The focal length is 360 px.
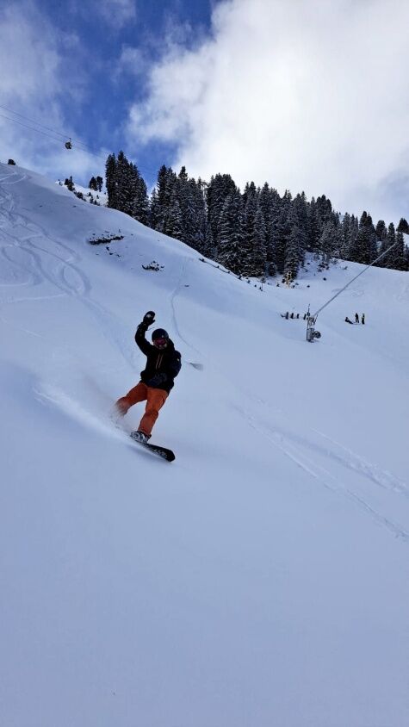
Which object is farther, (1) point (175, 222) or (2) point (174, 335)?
(1) point (175, 222)

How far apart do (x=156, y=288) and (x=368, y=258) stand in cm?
6010

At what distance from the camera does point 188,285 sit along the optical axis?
2077cm

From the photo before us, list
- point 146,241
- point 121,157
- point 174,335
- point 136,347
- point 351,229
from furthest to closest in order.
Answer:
point 351,229 > point 121,157 > point 146,241 > point 174,335 > point 136,347

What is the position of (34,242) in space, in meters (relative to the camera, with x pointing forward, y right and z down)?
(19.25, -9.11, -6.46)

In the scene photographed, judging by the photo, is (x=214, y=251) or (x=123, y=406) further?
(x=214, y=251)

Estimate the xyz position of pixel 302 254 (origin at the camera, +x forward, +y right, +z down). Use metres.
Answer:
(58.50, 15.93, -17.68)

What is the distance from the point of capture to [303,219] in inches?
2633

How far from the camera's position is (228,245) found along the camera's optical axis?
47.1 meters

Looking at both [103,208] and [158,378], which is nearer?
[158,378]

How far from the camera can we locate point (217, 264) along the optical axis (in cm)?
2747

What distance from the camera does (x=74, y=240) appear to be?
22.5 m

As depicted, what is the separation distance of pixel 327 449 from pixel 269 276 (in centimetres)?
5192

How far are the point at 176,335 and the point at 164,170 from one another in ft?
206

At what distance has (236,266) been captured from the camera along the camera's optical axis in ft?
156

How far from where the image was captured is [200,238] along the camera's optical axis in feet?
177

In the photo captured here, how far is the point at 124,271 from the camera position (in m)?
20.6

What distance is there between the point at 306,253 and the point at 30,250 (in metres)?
55.6

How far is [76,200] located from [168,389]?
27.3 m

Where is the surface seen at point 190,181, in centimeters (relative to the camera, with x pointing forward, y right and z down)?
(7431, -284, -3755)

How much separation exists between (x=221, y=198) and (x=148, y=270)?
53906 millimetres

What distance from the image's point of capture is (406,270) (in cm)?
6519

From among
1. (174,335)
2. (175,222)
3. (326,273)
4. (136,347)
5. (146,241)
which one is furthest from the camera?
(326,273)
